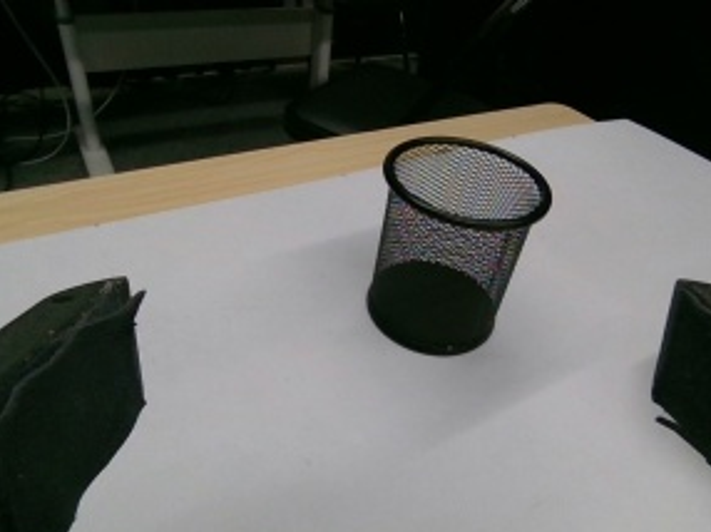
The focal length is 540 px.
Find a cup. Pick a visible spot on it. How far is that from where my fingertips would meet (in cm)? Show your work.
Where the fingertips would meet: pixel (410, 307), depth ≈ 11.2 cm
Cup: pixel (471, 197), depth ≈ 33.3 cm
Forward = object depth − fingertip depth = 33.3 − 11.2 = 22.1 cm
Right of the fingertips ≈ 5.7 cm
Down from the fingertips ≈ -6.4 cm
Total distance = √(forward² + right² + down²) = √(22.1² + 5.7² + (-6.4)²) = 23.7 cm
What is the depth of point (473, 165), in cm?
32.2
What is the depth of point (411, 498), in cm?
25.3
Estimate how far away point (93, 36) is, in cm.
142.5
